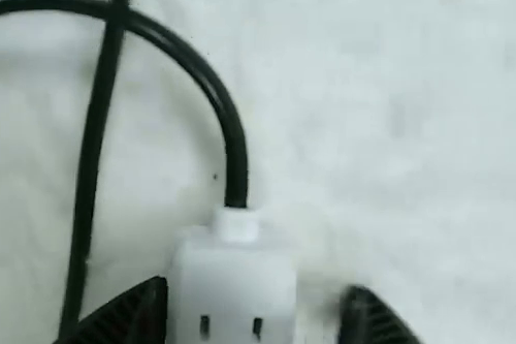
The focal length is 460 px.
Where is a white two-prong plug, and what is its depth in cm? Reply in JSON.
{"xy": [233, 275], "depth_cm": 11.5}
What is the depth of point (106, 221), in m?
0.13
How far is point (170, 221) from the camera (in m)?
0.13
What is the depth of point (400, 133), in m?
0.11
